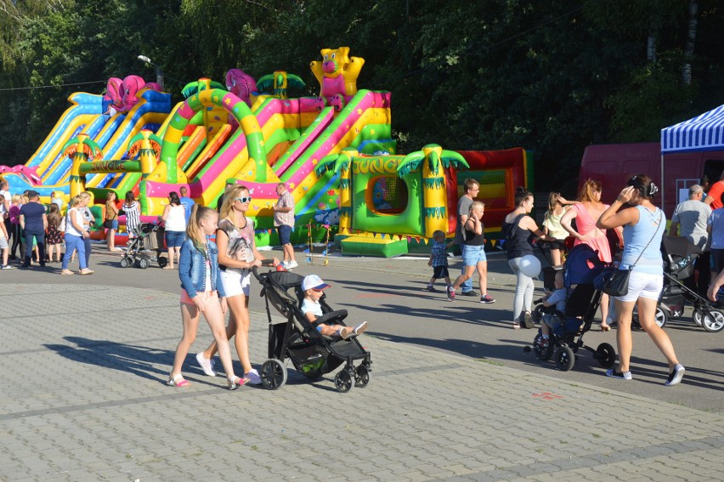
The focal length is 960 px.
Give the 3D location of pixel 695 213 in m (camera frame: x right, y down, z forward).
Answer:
(4.31, -0.35, 12.41)

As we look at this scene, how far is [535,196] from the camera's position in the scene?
2478cm

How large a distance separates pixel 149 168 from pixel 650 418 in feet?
59.4

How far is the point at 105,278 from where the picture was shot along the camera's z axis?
1711cm

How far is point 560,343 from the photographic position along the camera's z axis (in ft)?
28.8

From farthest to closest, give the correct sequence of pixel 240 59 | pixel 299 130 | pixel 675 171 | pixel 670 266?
pixel 240 59 > pixel 299 130 > pixel 675 171 > pixel 670 266

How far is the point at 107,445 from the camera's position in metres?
6.43

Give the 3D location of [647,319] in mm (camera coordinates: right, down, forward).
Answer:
(2351, 643, 7902)

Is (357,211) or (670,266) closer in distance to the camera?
(670,266)

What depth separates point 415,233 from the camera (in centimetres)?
1938

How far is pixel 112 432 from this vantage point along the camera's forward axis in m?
6.78

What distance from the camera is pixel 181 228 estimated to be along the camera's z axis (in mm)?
17438

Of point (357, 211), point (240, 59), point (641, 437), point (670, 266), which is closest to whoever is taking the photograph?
point (641, 437)

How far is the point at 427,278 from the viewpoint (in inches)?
635

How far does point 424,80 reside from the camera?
2727 cm

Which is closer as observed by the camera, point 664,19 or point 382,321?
point 382,321

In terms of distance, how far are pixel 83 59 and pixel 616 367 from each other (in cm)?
4196

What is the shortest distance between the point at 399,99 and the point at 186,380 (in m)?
21.4

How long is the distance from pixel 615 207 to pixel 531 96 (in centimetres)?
1634

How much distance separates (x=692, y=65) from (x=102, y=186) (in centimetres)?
1818

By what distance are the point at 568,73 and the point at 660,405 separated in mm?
16642

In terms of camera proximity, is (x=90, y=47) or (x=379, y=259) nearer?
(x=379, y=259)

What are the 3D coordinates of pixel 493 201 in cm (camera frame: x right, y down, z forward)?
(283, -86, 2069)
